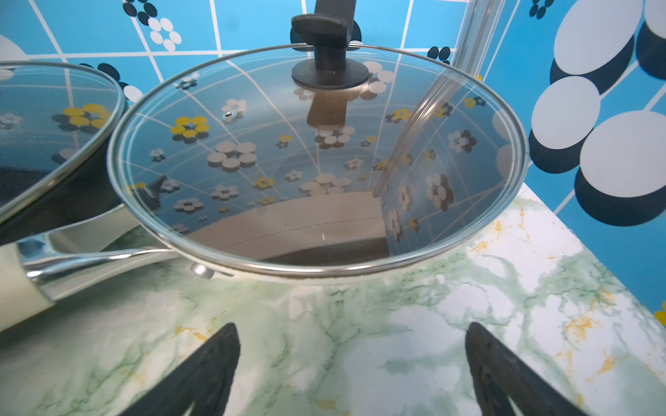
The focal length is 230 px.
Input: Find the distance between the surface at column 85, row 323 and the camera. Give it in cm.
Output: 16.4 centimetres.
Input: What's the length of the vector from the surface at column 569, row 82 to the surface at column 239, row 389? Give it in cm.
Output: 43.6 centimetres.
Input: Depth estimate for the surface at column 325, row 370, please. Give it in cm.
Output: 15.3 centimetres.
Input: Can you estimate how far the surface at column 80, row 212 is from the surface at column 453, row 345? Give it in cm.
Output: 25.7 centimetres.
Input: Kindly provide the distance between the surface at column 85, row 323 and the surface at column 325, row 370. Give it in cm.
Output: 17.2 centimetres.
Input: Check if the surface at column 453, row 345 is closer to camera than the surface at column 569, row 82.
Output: Yep.
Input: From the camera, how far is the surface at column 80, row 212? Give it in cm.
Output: 14.2 centimetres.
